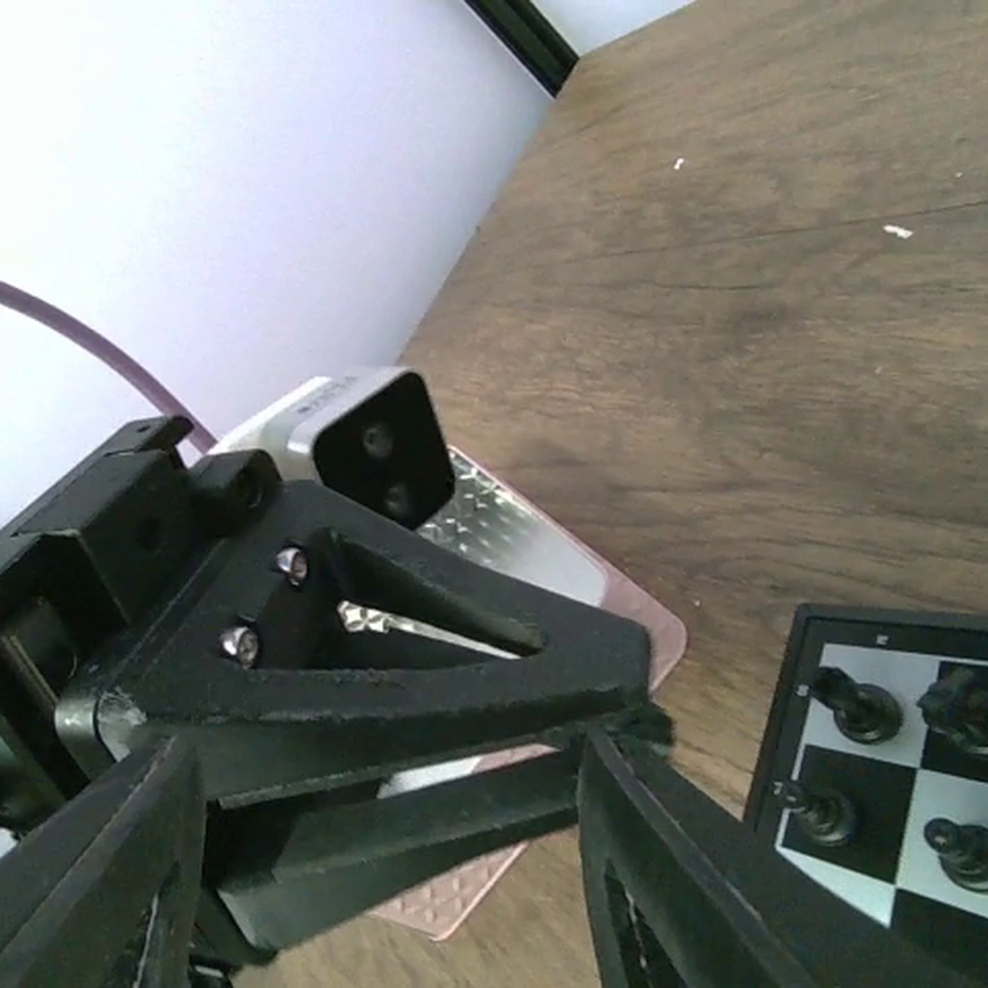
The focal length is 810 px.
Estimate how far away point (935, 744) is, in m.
0.22
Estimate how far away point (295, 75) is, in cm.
66.4
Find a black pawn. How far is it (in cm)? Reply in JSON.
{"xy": [867, 715], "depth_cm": 22.4}
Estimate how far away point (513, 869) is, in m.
0.32
